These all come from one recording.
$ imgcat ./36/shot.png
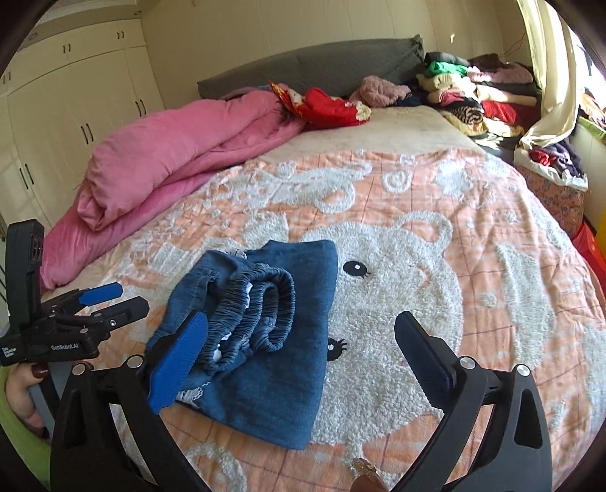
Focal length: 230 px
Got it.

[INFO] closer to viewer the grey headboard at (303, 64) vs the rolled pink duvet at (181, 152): the rolled pink duvet
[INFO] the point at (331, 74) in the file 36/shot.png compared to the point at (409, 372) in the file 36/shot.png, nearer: the point at (409, 372) in the file 36/shot.png
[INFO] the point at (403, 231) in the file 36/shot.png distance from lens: 12.3 inches
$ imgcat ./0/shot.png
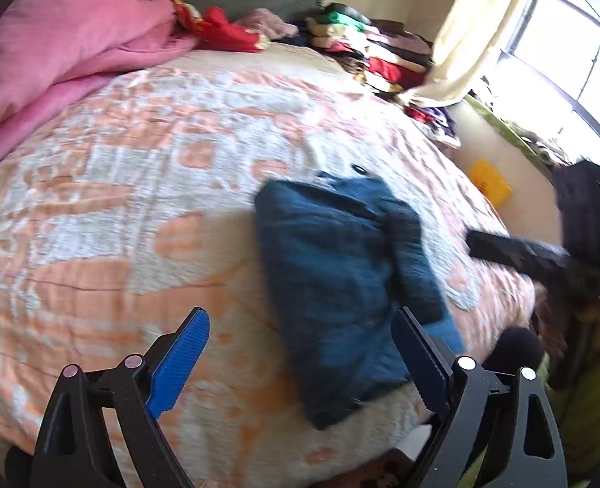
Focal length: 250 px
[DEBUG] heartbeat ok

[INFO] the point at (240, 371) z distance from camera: 6.2 inches
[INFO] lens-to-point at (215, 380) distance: 5.8 inches
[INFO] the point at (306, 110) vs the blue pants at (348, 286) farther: the point at (306, 110)
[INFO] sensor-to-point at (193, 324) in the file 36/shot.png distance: 3.8 inches
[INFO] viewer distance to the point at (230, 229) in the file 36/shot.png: 16.2 inches
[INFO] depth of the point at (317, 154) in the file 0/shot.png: 13.6 inches
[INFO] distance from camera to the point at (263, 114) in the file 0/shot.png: 14.8 inches
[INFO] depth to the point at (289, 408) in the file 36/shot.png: 6.1 inches
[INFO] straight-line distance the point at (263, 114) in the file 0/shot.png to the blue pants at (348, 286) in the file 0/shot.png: 13.2 inches
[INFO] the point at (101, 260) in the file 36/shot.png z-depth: 19.5 inches
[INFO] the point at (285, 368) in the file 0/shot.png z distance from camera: 6.6 inches
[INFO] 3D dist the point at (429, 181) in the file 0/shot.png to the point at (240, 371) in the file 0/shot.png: 17.4 inches
